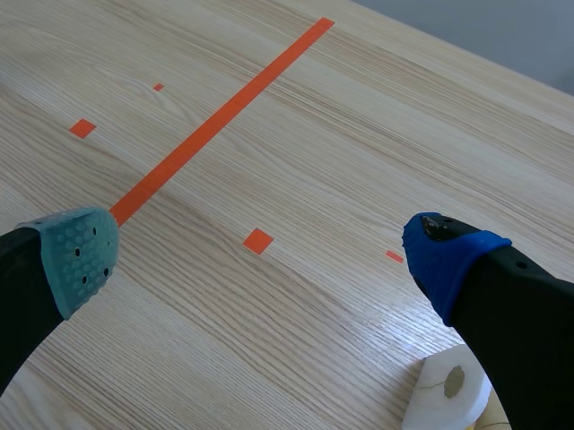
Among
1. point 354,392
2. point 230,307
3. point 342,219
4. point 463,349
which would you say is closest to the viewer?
point 463,349

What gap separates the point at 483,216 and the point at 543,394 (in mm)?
305

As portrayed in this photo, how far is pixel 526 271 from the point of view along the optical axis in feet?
0.242

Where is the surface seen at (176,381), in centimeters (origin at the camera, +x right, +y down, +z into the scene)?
(-8.3, 11.9, 24.7)

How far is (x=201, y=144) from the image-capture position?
351 mm

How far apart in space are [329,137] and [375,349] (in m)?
0.213

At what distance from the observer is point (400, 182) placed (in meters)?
0.350

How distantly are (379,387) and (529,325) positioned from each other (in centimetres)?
21.6

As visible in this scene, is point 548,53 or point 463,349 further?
point 548,53

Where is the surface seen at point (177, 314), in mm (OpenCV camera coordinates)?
(-89, 78, 269)

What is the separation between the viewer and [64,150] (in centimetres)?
33.4

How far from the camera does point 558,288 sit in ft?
0.208

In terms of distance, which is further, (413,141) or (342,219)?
(413,141)

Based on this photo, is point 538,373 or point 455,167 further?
point 455,167

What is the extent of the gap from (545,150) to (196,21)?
44.8 cm

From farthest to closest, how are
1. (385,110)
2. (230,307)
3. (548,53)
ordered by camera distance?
(548,53), (385,110), (230,307)

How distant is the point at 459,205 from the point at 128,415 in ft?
1.077

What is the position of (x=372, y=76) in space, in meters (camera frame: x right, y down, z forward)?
(0.097, -0.166, 0.425)

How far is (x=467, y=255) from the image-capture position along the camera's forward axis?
0.084 metres

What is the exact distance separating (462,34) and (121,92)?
1.159m

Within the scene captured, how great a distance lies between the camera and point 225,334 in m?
0.265

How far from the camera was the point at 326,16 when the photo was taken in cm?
47.9

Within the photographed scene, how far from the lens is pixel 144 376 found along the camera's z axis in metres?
0.246
